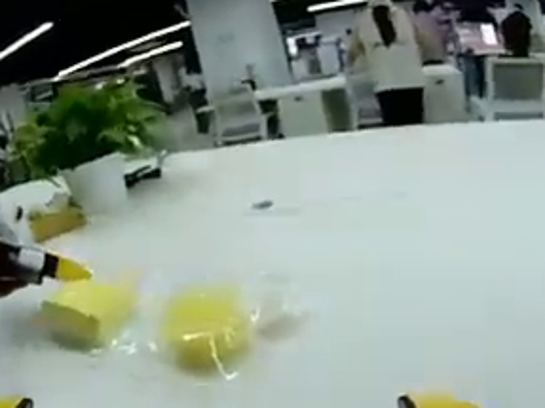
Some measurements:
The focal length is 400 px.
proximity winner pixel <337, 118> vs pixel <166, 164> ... pixel <166, 164>
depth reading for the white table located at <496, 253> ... 403 mm
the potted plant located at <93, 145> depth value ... 839 mm
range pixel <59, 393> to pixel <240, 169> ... 739 mm
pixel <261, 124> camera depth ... 3463 mm
